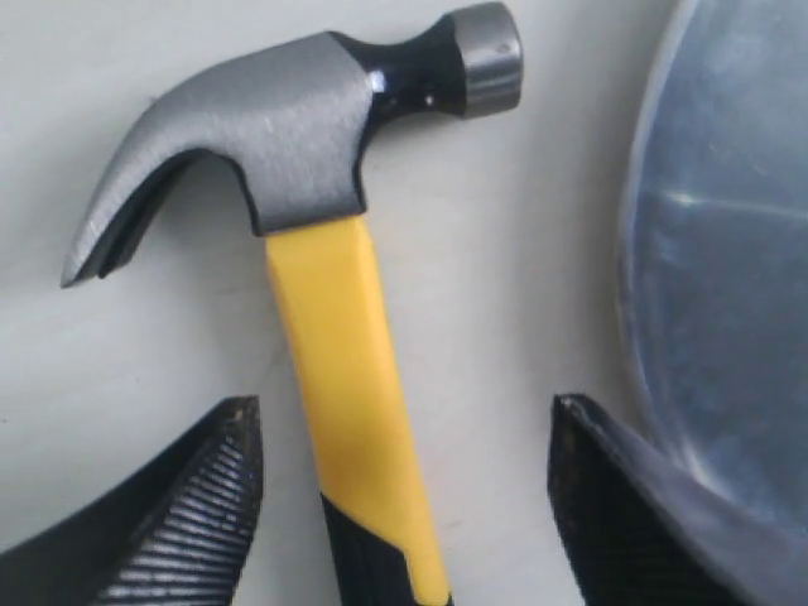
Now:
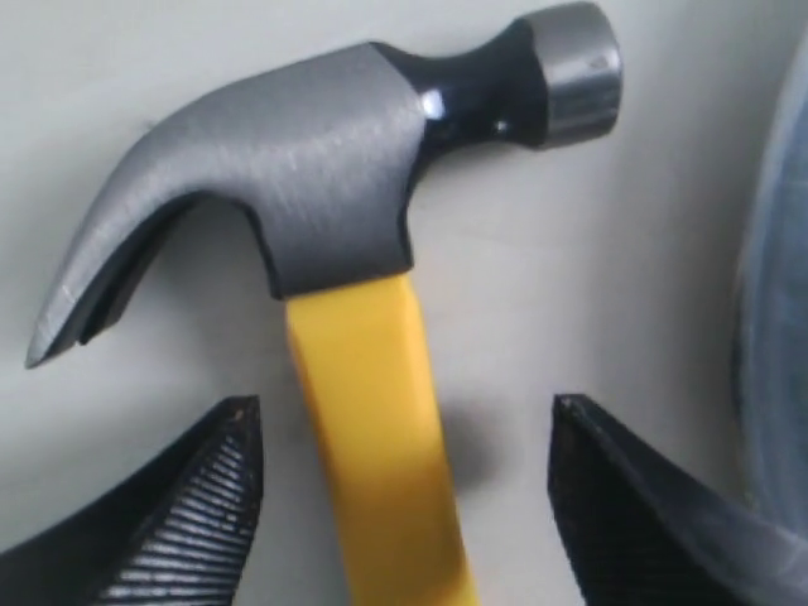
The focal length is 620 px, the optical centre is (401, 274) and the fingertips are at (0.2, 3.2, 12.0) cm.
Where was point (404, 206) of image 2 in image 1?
[358, 161]
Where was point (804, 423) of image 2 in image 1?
[681, 343]
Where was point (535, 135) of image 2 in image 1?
[458, 107]
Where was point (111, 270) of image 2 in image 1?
[128, 211]
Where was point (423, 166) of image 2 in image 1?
[373, 130]
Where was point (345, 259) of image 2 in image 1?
[312, 202]
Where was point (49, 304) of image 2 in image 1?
[79, 236]
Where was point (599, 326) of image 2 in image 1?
[518, 267]
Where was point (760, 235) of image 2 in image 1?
[636, 180]
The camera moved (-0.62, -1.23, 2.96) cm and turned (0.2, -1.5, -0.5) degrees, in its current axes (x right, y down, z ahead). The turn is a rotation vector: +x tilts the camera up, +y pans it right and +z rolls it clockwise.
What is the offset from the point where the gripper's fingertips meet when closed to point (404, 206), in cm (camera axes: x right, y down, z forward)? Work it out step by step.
Match in image 1: (358, 161)
Lens distortion: small
With the camera's turn undone = (358, 161) rotated by (-0.2, 1.5, 0.5) degrees = (375, 163)
Disparity in y = 163 - 206 = -43 px
Pixels from centre = 163 - 274 = -111 px
Depth = (focal length * move down - pixels from centre * move ahead) / disparity = (620 * (-1.23) - (-111) * 2.96) / (-43) = (-762.6 - (-328.56)) / (-43) = -434.04 / (-43) = 10.1 cm
Right of the camera = (x - centre x) * depth / focal length = (404 - 401) * 10.1 / 620 = 0.0 cm
Down from the camera = (y - centre y) * depth / focal length = (206 - 274) * 10.1 / 620 = -1.1 cm
From the fingertips = (right, down, depth) - fingertips = (0.0, -1.1, 10.1) - (0.2, 3.2, 12.0) = (-0.2, -4.3, -1.9) cm
Between the fingers? no
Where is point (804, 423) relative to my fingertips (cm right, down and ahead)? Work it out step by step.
Match in image 1: (681, 343)
Lens distortion: small
With the camera's turn undone = (681, 343) rotated by (-0.2, 1.5, 0.5) degrees = (700, 349)
Disparity in x = 700 - 804 = -104 px
Pixels from centre = 700 - 401 = 299 px
Depth = (focal length * move right - pixels from centre * move ahead) / disparity = (620 * (-0.62) - 299 * 2.96) / (-104) = (-384.4 - 885.04) / (-104) = -1269.44 / (-104) = 12.2 cm
Right of the camera = (x - centre x) * depth / focal length = (804 - 401) * 12.2 / 620 = 7.9 cm
Down from the camera = (y - centre y) * depth / focal length = (423 - 274) * 12.2 / 620 = 2.9 cm
From the fingertips = (right, down, depth) - fingertips = (7.9, 2.9, 12.2) - (0.2, 3.2, 12.0) = (7.7, -0.3, 0.2) cm
Between the fingers? no
